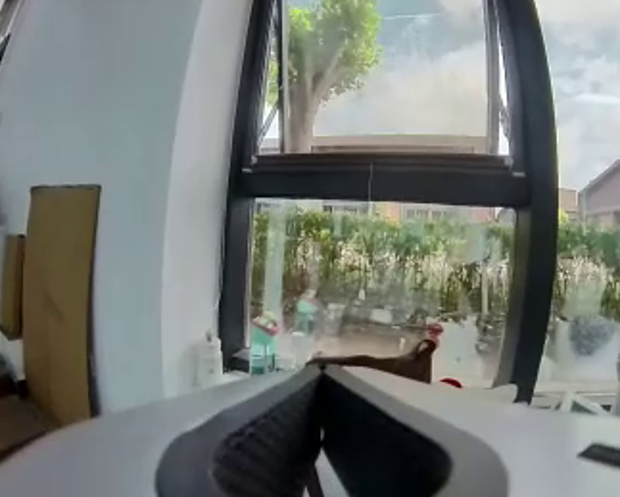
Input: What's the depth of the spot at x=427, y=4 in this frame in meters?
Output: From the lens, the spot at x=427, y=4 is about 0.727m away.
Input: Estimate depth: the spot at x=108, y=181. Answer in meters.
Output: The camera is separated from the spot at x=108, y=181 by 0.765m.
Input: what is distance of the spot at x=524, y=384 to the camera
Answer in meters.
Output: Measured from the camera, the spot at x=524, y=384 is 0.628m away.
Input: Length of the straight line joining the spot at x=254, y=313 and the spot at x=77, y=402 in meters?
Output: Taking depth into account, the spot at x=254, y=313 and the spot at x=77, y=402 are 0.735m apart.
